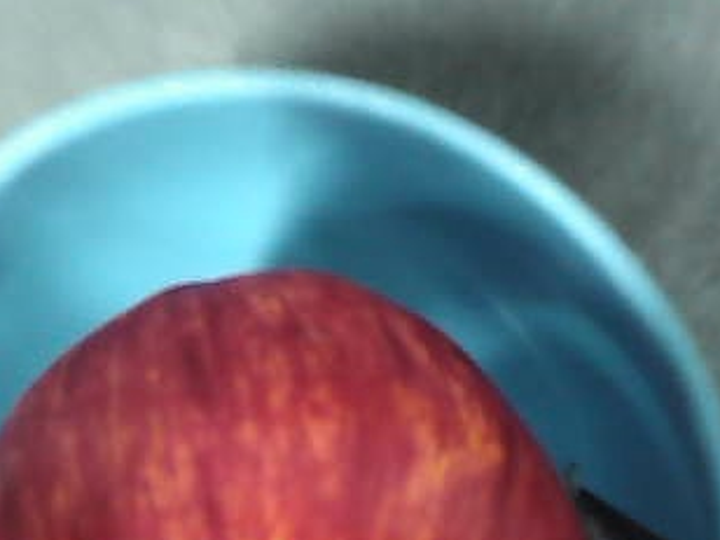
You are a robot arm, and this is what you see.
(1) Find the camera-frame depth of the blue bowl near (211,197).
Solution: About 6.8 inches
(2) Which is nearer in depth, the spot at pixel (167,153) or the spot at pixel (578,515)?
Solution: The spot at pixel (578,515)
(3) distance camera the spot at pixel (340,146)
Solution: About 5.8 inches
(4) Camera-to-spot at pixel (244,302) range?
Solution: About 4.2 inches
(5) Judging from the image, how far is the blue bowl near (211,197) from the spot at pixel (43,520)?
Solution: About 3.4 inches
